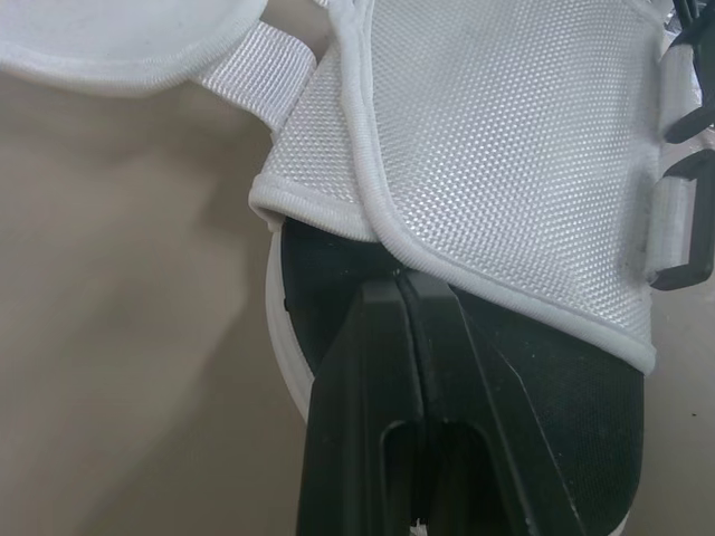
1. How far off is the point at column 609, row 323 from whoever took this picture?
10 cm.
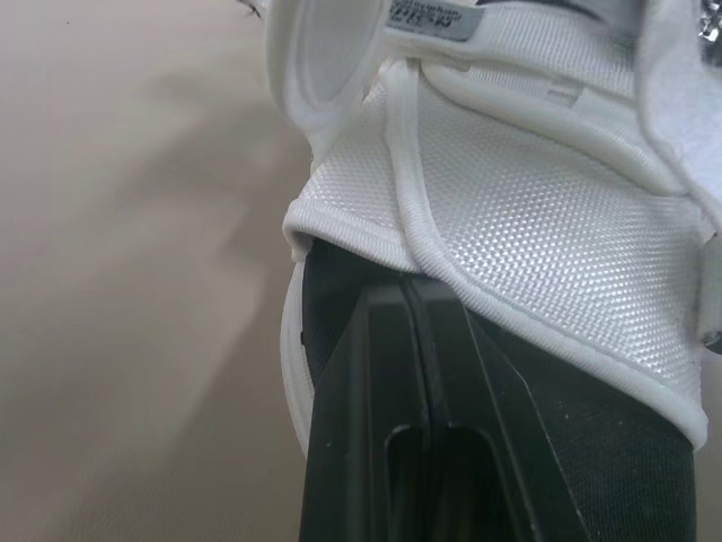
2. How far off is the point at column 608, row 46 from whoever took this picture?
10 cm.
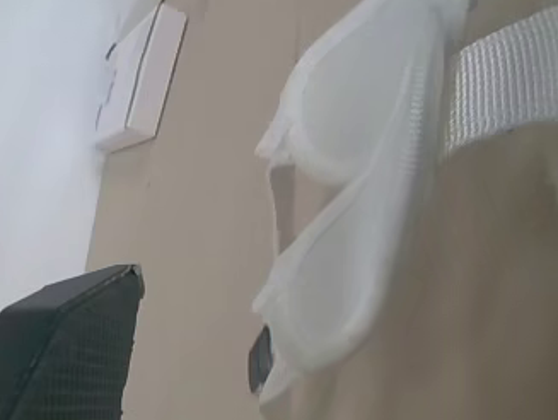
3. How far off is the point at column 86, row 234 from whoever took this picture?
62 cm.
